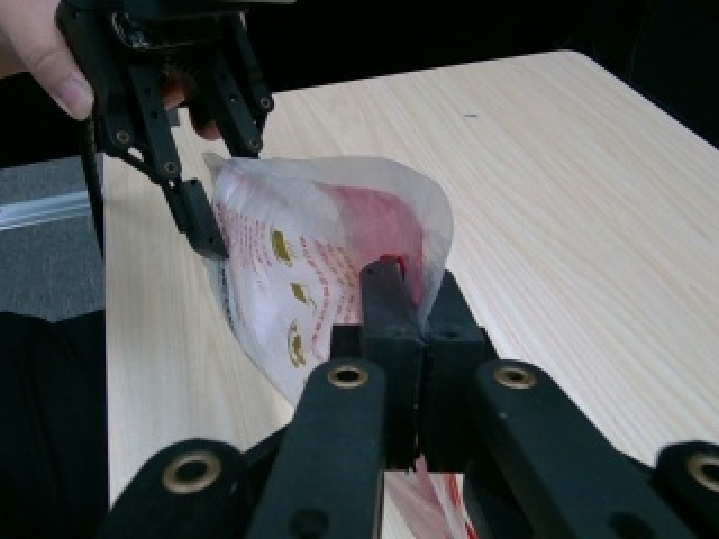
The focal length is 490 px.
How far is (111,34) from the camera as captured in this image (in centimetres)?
20.1

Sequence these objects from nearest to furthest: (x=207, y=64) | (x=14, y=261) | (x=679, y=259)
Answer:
(x=207, y=64) < (x=679, y=259) < (x=14, y=261)

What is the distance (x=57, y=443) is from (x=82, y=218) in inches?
41.19

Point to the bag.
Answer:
(322, 245)

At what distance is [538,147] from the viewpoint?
0.495 meters

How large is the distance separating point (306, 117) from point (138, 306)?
273 mm

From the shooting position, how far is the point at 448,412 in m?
0.079

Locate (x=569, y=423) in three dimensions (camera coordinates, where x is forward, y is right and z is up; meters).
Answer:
(0.061, 0.026, -0.019)

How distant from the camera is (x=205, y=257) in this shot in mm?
243

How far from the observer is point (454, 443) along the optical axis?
80 millimetres

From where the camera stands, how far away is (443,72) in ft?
1.936

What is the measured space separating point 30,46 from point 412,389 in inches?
8.64

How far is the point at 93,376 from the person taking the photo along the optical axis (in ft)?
1.299

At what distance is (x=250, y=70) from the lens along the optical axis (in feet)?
0.793

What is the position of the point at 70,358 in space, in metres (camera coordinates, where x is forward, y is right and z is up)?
(0.405, -0.241, -0.074)

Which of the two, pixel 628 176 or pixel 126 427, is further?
pixel 628 176

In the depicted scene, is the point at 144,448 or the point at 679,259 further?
the point at 679,259

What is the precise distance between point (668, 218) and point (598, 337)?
0.163m
